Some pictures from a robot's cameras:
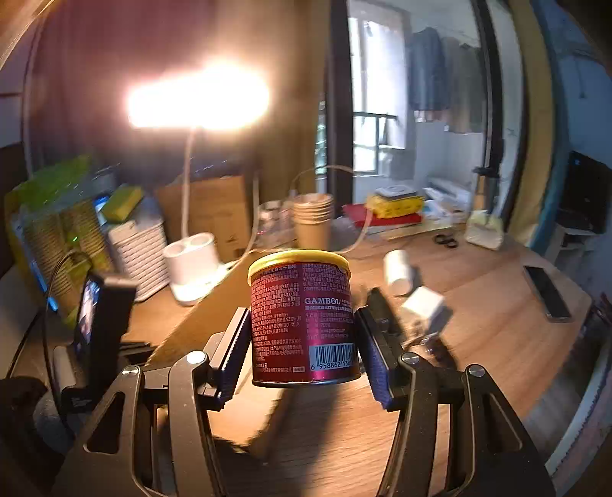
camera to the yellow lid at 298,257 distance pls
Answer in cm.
10.4 cm.

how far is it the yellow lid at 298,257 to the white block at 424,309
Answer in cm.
24.8 cm.

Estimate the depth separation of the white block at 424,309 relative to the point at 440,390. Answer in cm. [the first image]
21.4 cm.

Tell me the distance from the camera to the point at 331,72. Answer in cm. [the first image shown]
50.6 cm.

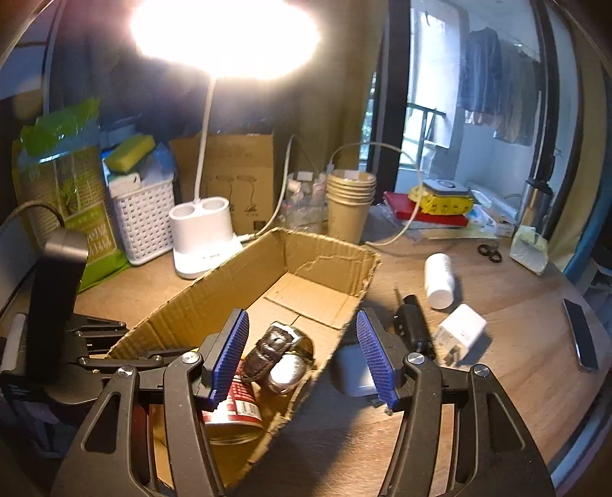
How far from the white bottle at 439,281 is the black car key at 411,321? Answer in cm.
8.3 cm.

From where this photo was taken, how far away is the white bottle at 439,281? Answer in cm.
25.3 cm.

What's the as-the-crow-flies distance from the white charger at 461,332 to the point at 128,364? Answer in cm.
29.8 cm.

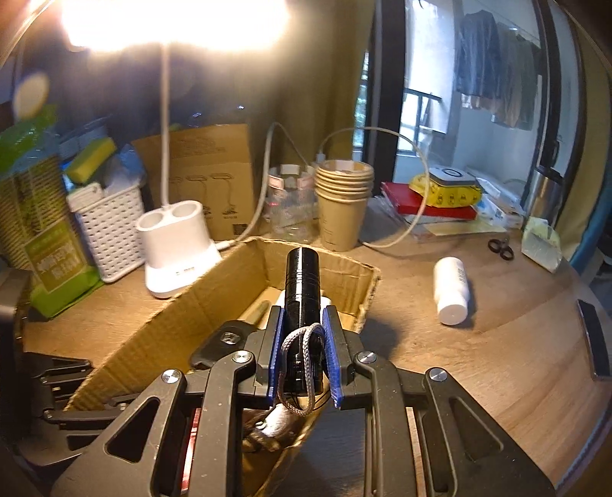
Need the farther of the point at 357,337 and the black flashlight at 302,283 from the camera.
The black flashlight at 302,283.

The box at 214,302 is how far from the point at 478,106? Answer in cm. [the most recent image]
187.2 cm.

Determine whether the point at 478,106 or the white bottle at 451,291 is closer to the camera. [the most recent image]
The white bottle at 451,291.

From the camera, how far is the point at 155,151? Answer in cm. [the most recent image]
24.0 cm.

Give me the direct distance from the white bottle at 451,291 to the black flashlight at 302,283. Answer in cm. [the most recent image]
17.4 cm.

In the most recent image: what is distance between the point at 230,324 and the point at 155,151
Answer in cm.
23.3 cm.

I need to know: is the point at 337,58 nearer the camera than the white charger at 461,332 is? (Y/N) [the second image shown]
N.

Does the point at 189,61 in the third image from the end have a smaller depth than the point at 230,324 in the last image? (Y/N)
N.

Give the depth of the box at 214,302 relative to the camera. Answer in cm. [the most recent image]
19.6 cm.

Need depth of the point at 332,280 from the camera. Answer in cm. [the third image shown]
21.9 cm.

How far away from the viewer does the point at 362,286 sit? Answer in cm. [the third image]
20.5 cm.

